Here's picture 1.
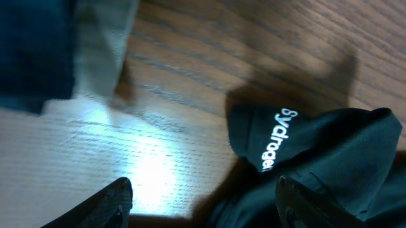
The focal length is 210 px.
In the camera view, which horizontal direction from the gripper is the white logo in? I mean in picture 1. right
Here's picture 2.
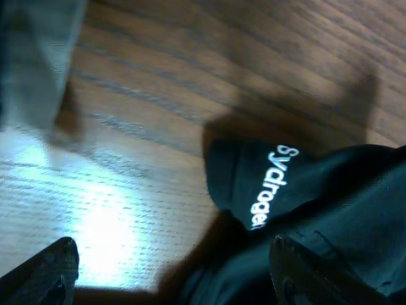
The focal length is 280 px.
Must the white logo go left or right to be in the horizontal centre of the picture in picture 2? left
